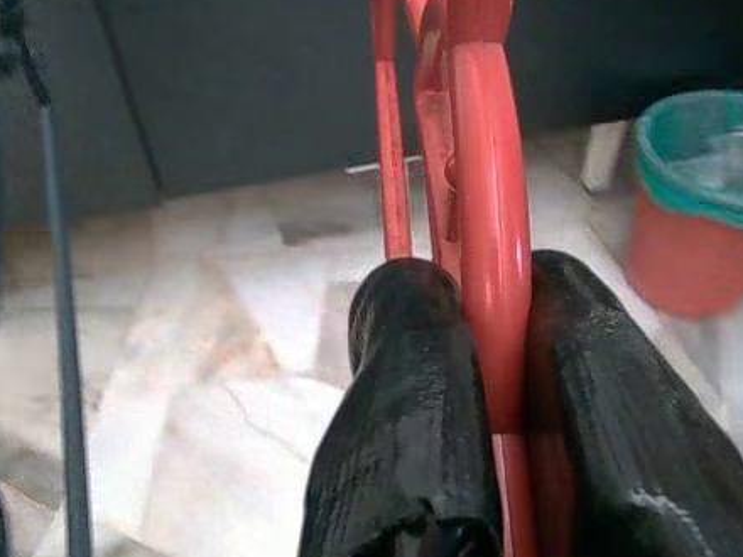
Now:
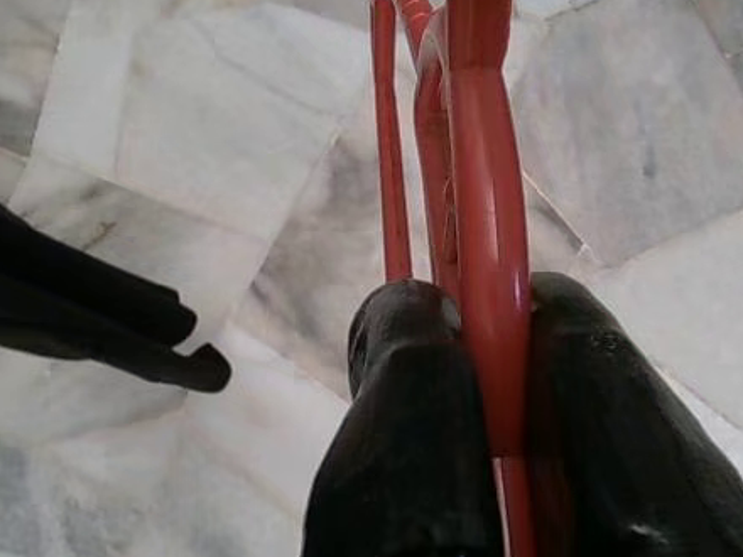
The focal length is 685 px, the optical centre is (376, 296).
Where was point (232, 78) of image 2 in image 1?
[259, 440]
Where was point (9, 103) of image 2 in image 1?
[45, 455]
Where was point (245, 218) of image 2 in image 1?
out of view
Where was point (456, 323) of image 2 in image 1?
on the gripper
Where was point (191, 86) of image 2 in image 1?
[221, 446]
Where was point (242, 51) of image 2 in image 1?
[269, 415]
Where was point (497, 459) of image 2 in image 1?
on the gripper
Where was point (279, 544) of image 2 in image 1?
out of view
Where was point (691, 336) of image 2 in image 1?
out of view
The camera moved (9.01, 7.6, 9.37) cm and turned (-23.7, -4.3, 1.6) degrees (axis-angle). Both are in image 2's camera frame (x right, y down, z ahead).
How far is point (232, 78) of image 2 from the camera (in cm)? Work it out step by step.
Match in image 1: (259, 440)
Lens distortion: small
Corrected for the turn = (259, 440) rotated by (23.7, 4.3, -1.6) degrees = (312, 155)
Shift in x = 312 − 232 = 80 px
Pixels from centre = 312 − 376 = -64 px
Depth = (focal length × move right − pixels from centre × move ahead) ÷ shift = (685 × 9.01 − (-64) × 9.37) ÷ 80 = (6171.85 − (-599.68)) ÷ 80 = 6771.53 ÷ 80 = 84.6 cm
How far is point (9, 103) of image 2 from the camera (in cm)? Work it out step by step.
Match in image 1: (45, 455)
Lens distortion: small
Corrected for the turn = (45, 455) rotated by (23.7, 4.3, -1.6) degrees = (110, 175)
Shift in x = 110 − 9 = 101 px
Pixels from centre = 110 − 376 = -266 px
Depth = (focal length × move right − pixels from centre × move ahead) ÷ shift = (685 × 9.01 − (-266) × 9.37) ÷ 101 = (6171.85 − (-2492.42)) ÷ 101 = 8664.27 ÷ 101 = 85.8 cm
